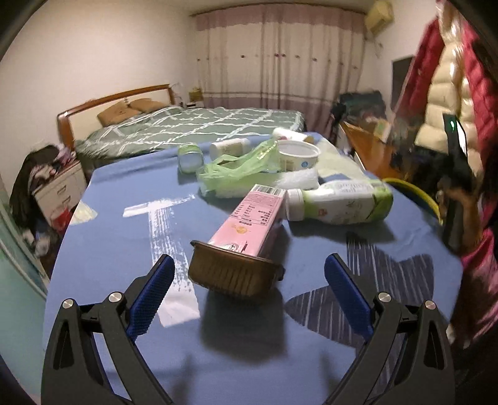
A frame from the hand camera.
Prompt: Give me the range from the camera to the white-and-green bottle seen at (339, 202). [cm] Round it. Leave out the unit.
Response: 22

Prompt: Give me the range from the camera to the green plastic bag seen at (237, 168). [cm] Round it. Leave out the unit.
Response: 27

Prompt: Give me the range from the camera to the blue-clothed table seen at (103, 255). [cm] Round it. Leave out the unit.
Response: 18

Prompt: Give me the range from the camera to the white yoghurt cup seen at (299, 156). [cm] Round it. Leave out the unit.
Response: 30

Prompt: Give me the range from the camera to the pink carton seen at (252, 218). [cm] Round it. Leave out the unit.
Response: 16

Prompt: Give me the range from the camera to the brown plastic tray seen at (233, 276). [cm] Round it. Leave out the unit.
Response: 12

